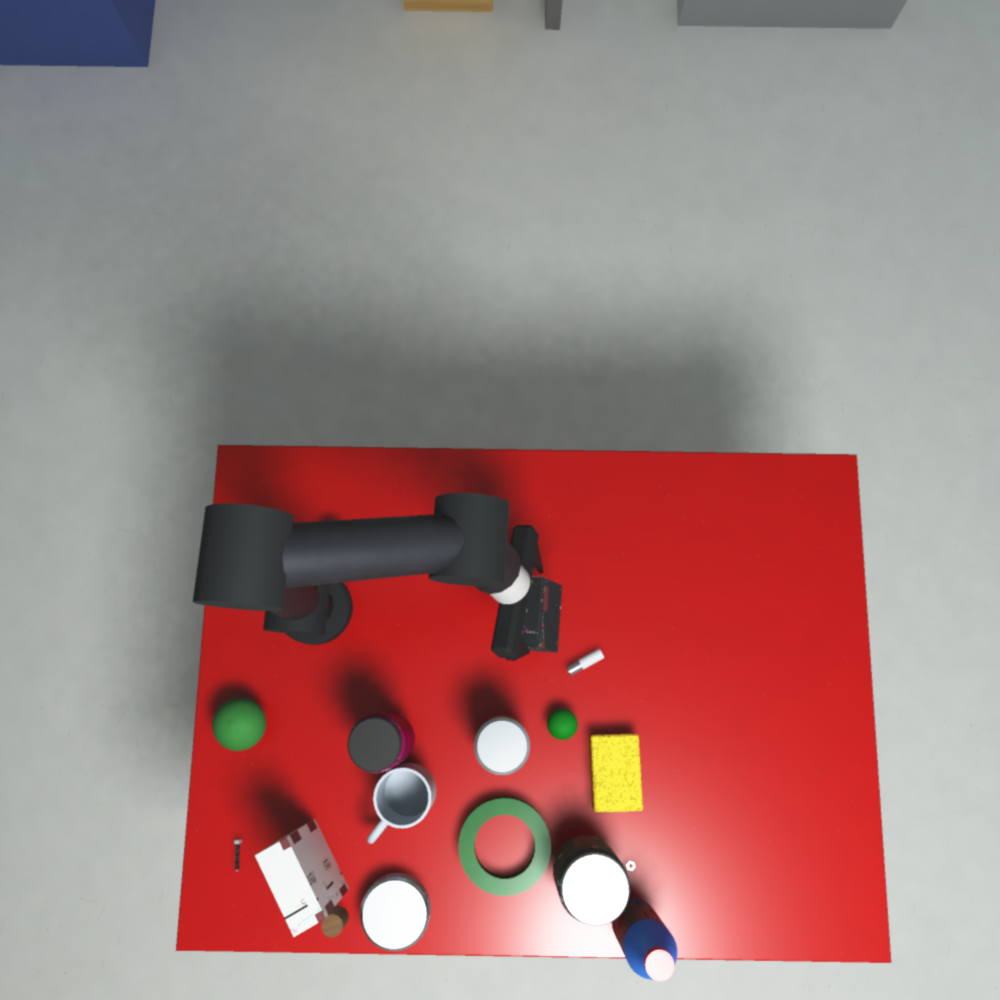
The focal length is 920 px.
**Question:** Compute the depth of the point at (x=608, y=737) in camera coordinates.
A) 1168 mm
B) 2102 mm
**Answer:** A

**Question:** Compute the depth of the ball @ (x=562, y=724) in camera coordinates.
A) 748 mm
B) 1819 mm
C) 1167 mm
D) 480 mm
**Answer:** C

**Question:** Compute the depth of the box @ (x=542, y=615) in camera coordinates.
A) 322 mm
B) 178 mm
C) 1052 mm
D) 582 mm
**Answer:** C

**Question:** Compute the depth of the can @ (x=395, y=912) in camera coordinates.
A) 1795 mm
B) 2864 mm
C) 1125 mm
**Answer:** C

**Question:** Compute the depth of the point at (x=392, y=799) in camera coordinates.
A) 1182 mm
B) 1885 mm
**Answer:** A

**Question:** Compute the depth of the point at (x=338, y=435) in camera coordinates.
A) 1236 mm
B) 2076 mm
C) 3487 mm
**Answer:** B

